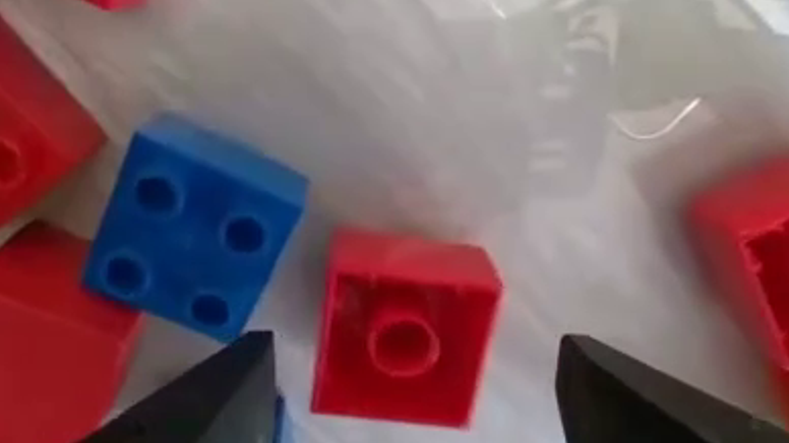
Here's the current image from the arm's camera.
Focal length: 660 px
**Question:** If you subtract the horizontal image position of the blue four-stud block at (x=196, y=230) from that of the small one-stud red block at (x=403, y=330), measured from the left edge, is the result positive?
**Answer:** yes

**Question:** Suppose a gust pushed the small one-stud red block at (x=403, y=330) leftward in the camera's view. Would that bring it nearer to the blue four-stud block at (x=196, y=230) side to side?
**Answer:** yes

